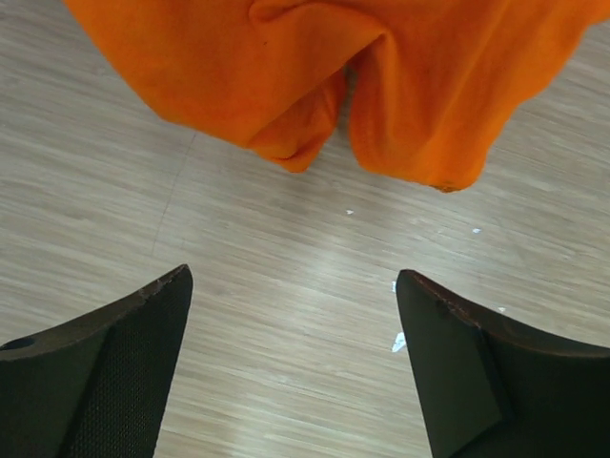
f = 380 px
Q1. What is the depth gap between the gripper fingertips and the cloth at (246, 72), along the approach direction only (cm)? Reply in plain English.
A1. The approach depth from the fingertips to the cloth at (246, 72) is about 6.0 centimetres.

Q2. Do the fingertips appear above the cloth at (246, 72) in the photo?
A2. No.

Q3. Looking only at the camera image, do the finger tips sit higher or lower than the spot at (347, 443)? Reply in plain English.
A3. In the camera image, the finger tips appear higher than the spot at (347, 443).

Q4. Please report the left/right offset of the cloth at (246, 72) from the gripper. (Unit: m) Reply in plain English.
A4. The sideways correction needed to align the end effector with the cloth at (246, 72) is 0.020 metres to the left.

